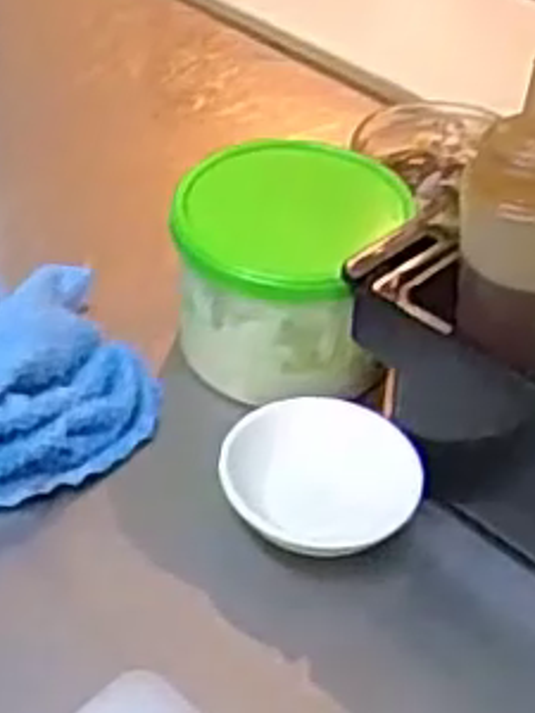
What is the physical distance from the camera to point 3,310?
55.1 cm

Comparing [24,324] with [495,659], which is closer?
[495,659]

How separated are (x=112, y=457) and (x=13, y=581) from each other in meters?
0.067

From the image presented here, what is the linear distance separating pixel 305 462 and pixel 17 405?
0.112 m

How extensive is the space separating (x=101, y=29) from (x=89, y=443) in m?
0.510

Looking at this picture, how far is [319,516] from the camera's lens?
50.7cm

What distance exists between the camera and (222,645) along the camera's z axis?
0.485 m

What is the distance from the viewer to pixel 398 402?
54.5 centimetres

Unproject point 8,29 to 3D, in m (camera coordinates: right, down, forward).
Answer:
(-0.206, -0.260, 1.034)

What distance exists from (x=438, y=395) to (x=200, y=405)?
9.9cm

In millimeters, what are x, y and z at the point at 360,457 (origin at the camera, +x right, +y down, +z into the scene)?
(34, 37, 517)

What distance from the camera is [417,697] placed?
0.479m

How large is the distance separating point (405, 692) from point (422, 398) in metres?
0.117

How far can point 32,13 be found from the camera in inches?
39.69

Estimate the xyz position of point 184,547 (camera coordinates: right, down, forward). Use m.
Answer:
(-0.032, 0.072, 0.518)

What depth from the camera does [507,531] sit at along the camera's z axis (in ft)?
1.712

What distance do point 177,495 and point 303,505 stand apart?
0.056 metres

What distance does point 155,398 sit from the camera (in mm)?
560

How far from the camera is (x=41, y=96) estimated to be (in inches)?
41.52
